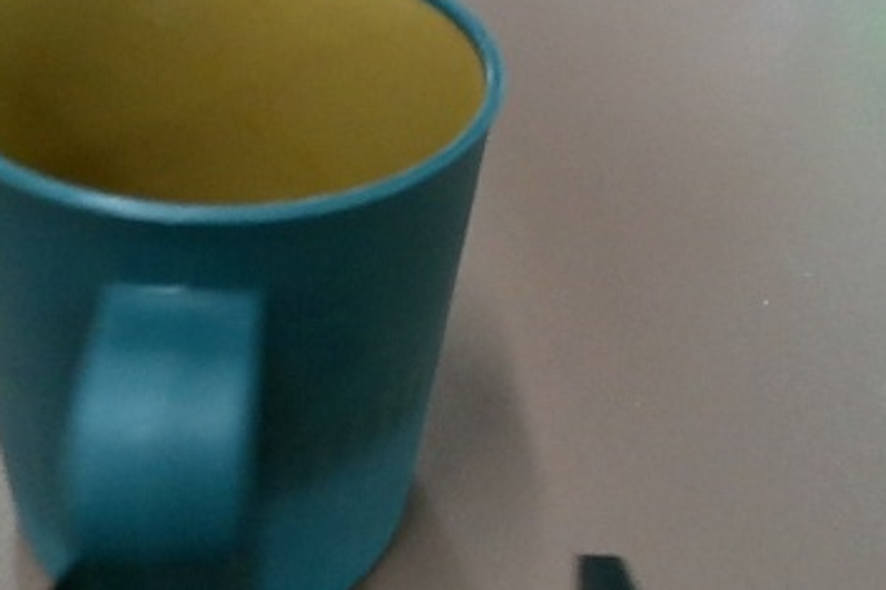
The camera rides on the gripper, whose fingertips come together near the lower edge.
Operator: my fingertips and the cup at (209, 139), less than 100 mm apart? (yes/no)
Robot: Yes.
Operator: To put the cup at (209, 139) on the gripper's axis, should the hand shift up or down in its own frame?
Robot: Up.
